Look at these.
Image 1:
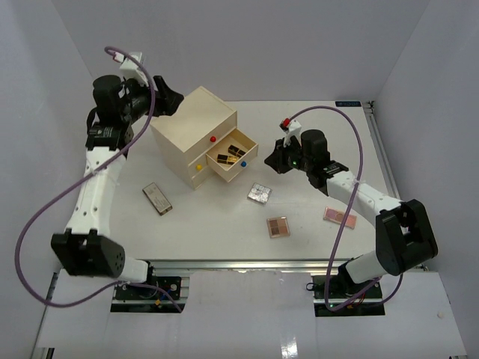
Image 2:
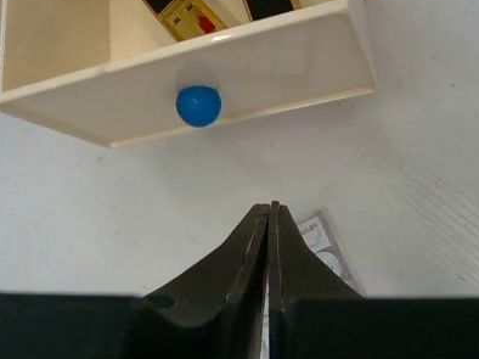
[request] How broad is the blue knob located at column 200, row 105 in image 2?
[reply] About 1.9 centimetres, judging by the image.
